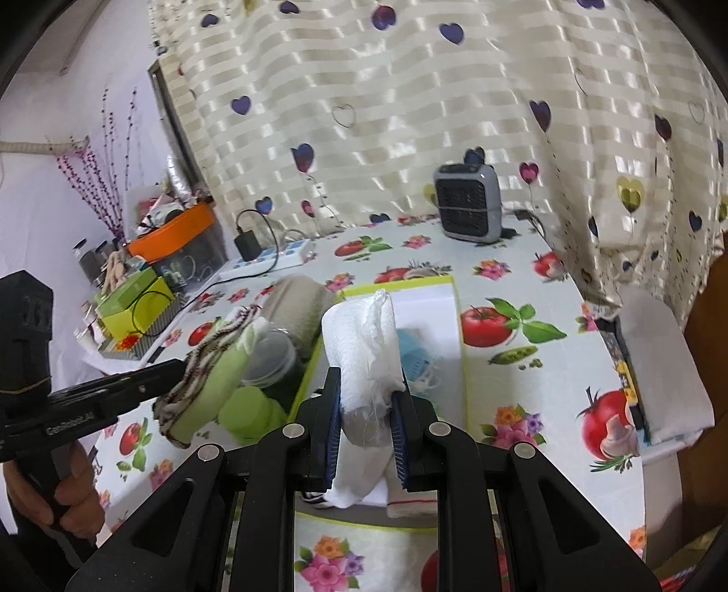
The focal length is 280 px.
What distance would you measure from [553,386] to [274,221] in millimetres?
691

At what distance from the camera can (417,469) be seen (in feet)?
0.221

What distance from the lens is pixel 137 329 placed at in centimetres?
50.7

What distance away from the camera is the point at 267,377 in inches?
9.99

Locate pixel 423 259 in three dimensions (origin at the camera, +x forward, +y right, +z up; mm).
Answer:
(457, 103, 76)

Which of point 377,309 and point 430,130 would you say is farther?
point 430,130

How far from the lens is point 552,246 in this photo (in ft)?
1.752

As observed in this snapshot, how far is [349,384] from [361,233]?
21.95 inches

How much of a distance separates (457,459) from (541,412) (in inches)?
7.54

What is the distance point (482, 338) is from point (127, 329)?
82.3cm

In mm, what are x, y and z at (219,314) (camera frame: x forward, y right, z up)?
(524, -293, -19)

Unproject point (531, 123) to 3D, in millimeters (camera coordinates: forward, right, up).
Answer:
(391, 334, 359)

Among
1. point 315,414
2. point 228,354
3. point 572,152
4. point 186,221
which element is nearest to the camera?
point 315,414

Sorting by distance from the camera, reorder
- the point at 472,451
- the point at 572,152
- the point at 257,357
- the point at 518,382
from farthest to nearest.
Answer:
the point at 572,152, the point at 257,357, the point at 518,382, the point at 472,451

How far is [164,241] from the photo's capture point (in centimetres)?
58.8

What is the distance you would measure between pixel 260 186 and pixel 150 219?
32.3cm

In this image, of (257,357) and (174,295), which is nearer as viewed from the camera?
(257,357)

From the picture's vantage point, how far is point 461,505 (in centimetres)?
4.9

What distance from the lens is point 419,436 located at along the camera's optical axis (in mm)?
77

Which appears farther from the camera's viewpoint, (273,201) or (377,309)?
(273,201)

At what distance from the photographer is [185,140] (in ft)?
2.046

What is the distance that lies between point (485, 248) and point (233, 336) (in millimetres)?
407

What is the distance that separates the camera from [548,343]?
246 mm
